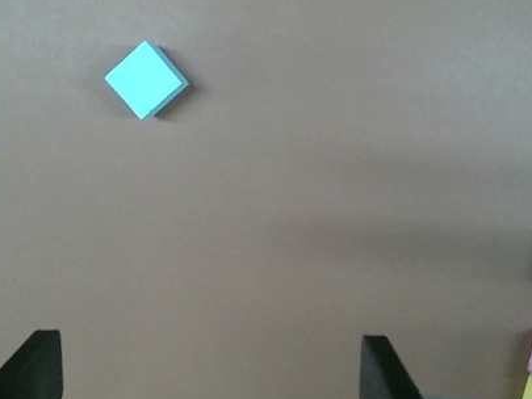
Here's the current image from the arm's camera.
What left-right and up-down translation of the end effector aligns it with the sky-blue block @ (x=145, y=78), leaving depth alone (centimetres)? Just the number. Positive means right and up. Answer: (-9.5, +12.4)
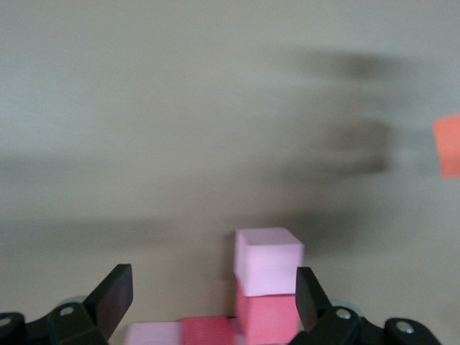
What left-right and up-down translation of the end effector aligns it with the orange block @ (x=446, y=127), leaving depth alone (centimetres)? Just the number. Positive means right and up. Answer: (+24.1, +10.2)
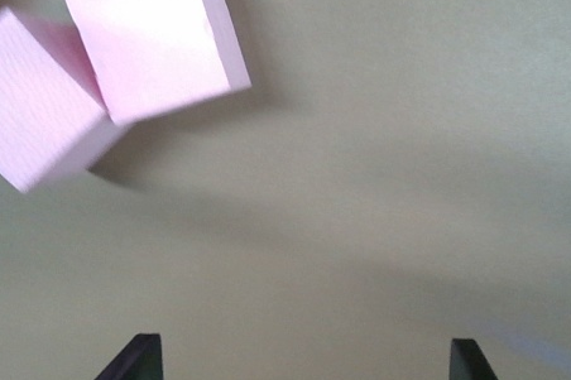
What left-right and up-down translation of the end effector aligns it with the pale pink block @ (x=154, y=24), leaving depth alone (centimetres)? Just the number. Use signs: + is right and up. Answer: (-7.3, +12.7)
